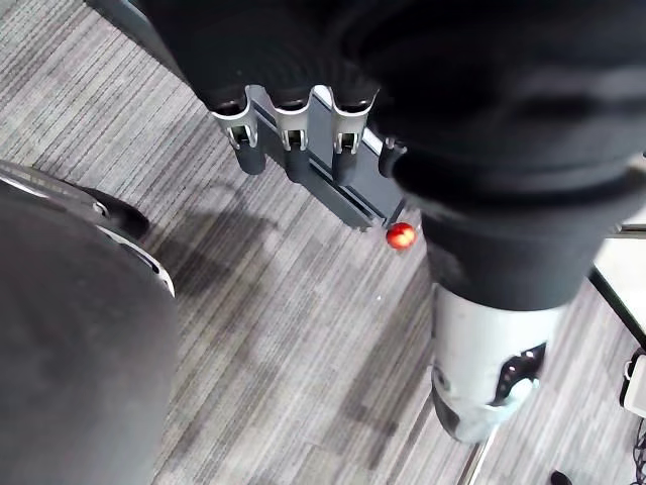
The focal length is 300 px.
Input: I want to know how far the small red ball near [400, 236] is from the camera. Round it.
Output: About 65cm.
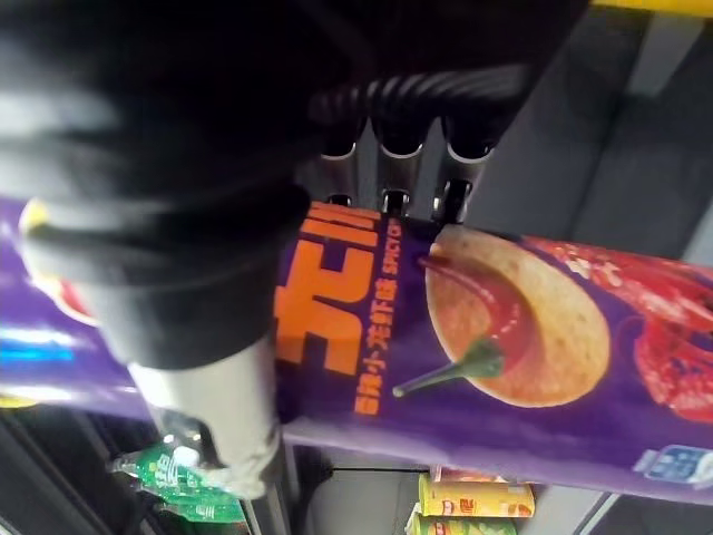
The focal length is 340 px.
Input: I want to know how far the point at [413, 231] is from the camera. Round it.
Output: About 10cm.
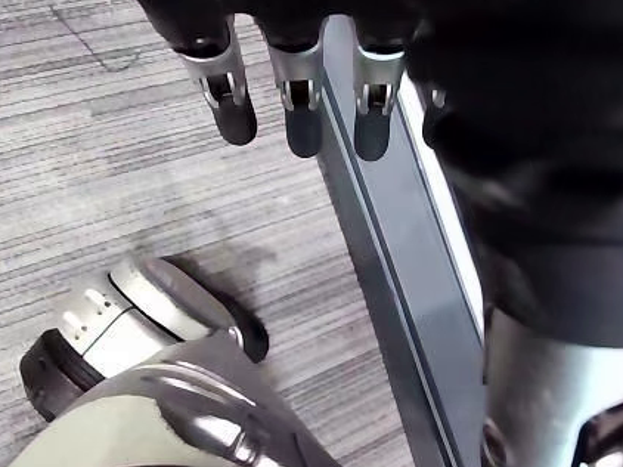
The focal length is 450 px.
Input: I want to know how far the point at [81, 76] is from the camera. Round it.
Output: About 59cm.
